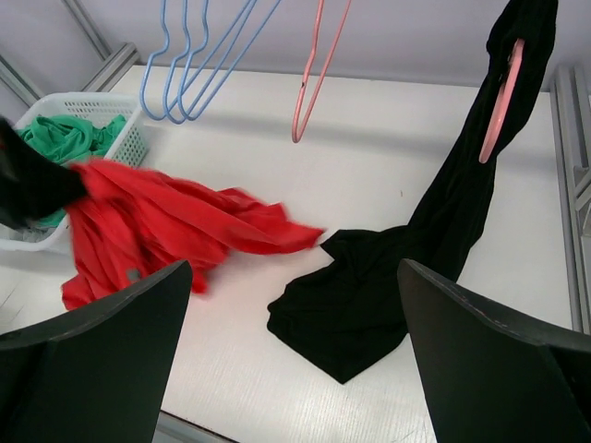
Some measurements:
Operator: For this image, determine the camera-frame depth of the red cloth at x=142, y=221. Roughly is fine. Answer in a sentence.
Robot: Its depth is about 424 mm.
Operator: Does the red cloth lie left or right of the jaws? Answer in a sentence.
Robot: I'm going with left.
